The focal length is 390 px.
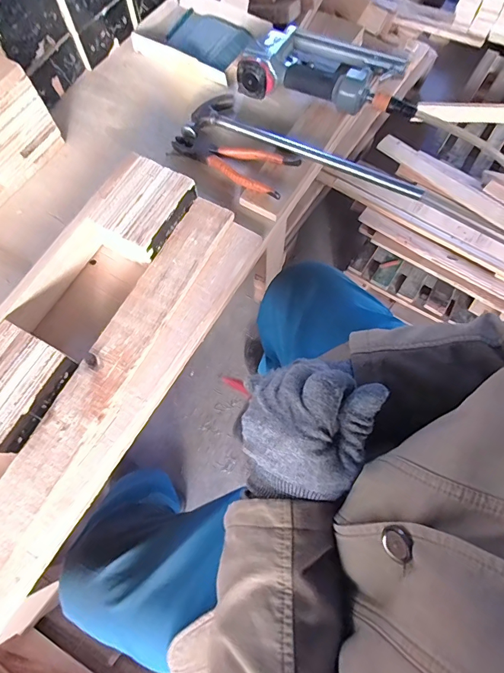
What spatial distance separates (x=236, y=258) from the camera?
0.517 metres

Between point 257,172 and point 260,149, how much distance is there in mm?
45

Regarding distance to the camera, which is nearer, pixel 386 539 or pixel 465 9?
pixel 386 539

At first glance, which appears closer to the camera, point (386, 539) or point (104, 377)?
point (386, 539)

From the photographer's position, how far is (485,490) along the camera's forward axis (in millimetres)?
228

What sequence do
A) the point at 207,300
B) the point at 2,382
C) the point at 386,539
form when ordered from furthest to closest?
the point at 207,300 → the point at 2,382 → the point at 386,539

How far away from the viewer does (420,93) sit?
1427 millimetres

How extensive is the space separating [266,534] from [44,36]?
29.14 inches

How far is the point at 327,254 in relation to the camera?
1238 millimetres

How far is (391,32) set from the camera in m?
1.239

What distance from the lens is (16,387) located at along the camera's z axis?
41.4cm

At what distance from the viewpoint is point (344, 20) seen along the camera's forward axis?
1.111 metres

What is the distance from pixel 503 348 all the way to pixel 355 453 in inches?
7.13

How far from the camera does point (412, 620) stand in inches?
7.95

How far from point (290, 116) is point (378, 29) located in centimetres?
84.5

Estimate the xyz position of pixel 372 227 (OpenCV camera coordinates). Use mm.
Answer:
(325, -294, 1049)

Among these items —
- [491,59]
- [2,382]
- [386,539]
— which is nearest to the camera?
[386,539]

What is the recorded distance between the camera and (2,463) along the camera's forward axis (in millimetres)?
449

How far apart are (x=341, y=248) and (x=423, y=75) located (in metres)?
0.724

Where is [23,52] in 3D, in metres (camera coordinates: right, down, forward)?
(-0.333, -0.414, 0.565)

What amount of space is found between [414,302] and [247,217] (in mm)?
665

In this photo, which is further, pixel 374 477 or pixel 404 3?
pixel 404 3

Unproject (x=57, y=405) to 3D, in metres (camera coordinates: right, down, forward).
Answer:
(-0.220, 0.078, 0.439)
